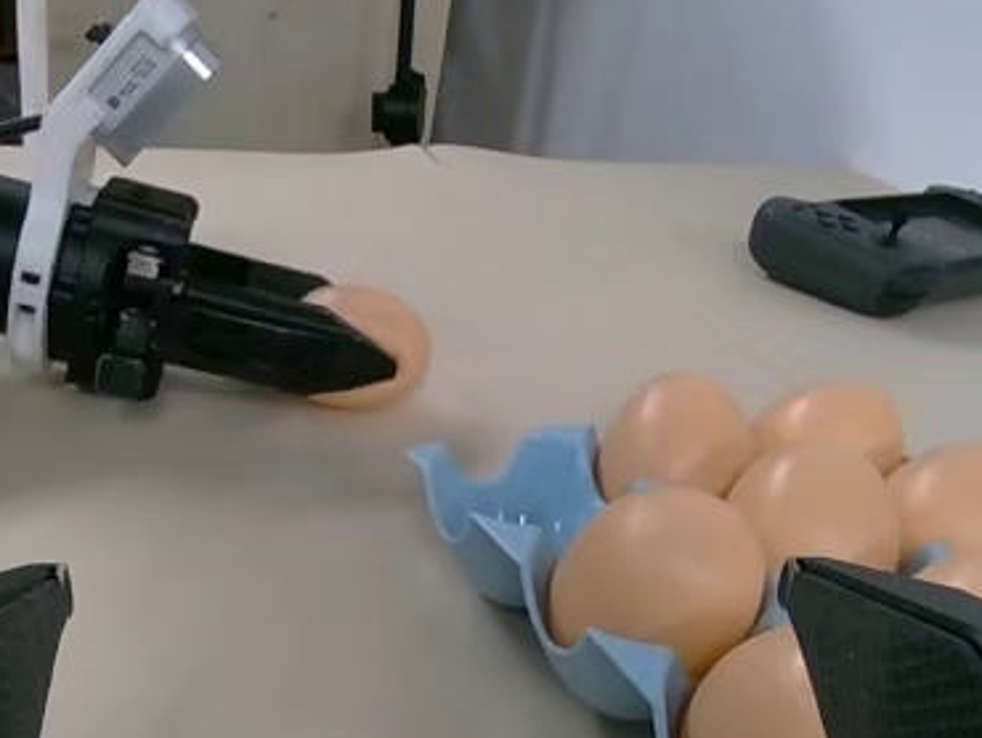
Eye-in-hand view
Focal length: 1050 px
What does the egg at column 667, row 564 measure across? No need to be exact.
4 centimetres
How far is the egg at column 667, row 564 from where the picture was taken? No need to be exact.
22 centimetres
